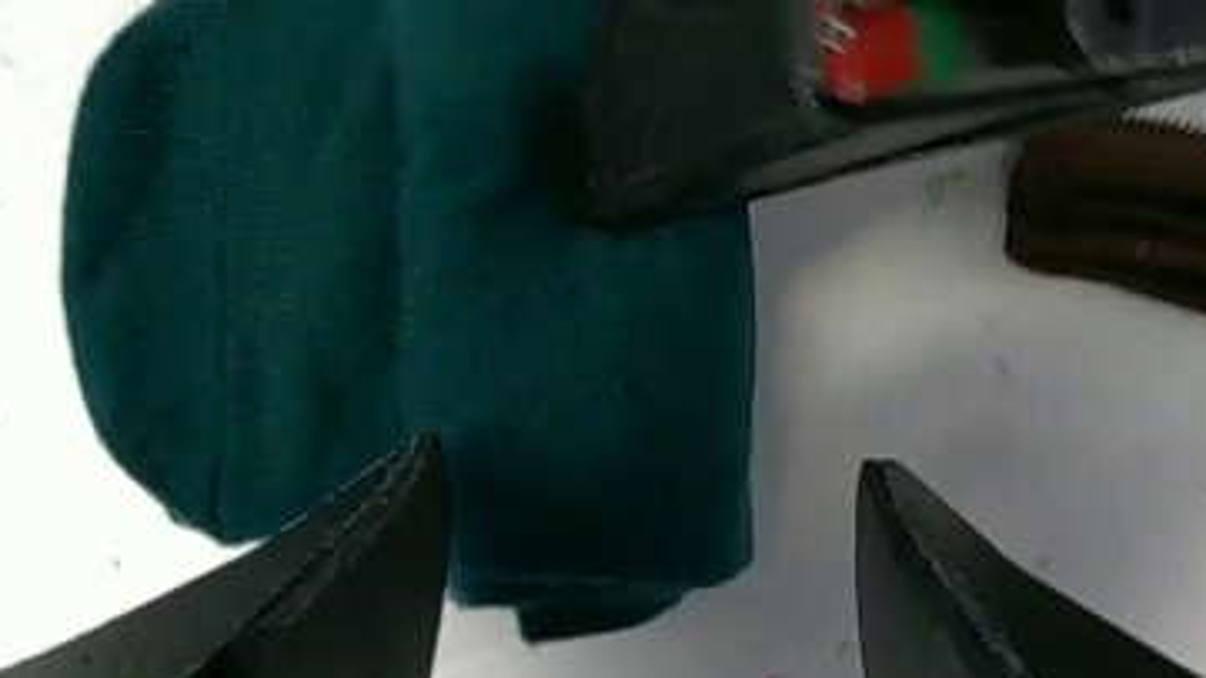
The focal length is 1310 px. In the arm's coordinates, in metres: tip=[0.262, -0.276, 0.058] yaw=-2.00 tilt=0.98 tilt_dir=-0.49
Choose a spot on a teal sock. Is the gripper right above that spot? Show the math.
Teal sock: at (332, 255)
Where the gripper would land: (644, 481)
Offset right in the image ≈ -0.044 m
Offset up in the image ≈ 0.031 m
Image right, in the arm's axes = (cos(yaw), sin(yaw)) = (cos(-2.00), sin(-2.00)) = (-0.416, -0.909)
Image up, in the arm's axes = (-sin(yaw), cos(yaw)) = (0.909, -0.416)
Move = offset right * image right + offset up * image up = -0.044 * (-0.416, -0.909) + 0.031 * (0.909, -0.416) = (0.046, 0.027) m
New position = tip + move = (0.262, -0.276) + (0.046, 0.027) = (0.308, -0.249) m
Distance to move = sqrt(0.046^2 + 0.027^2) = 0.053 m
Lined up (within 0.02 m)? 0.053 >= 0.02, so no
